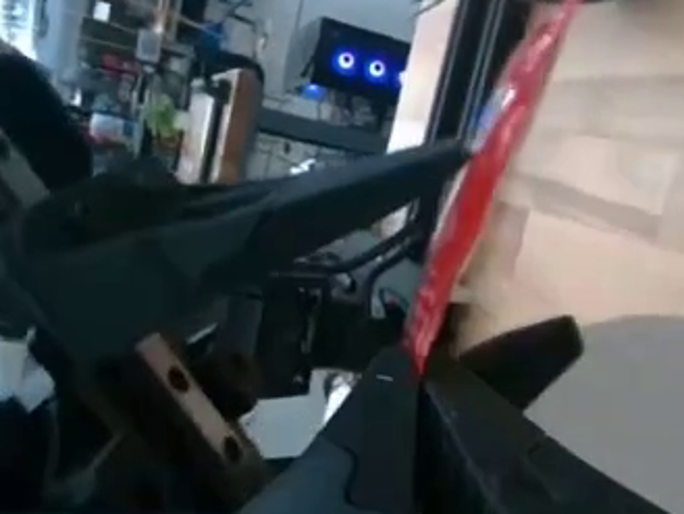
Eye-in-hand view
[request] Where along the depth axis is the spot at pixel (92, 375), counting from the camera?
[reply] 14.9 cm
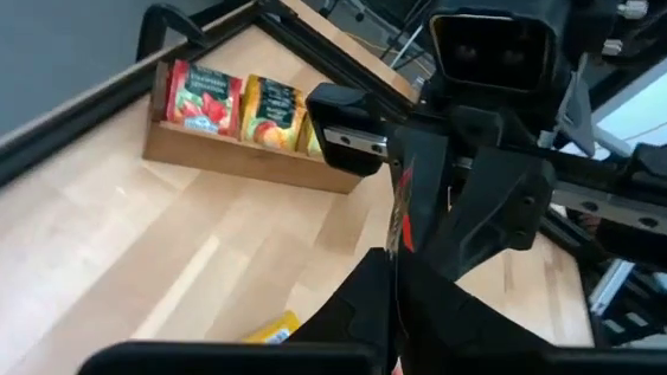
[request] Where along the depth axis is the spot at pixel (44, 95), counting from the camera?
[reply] 130.5 cm
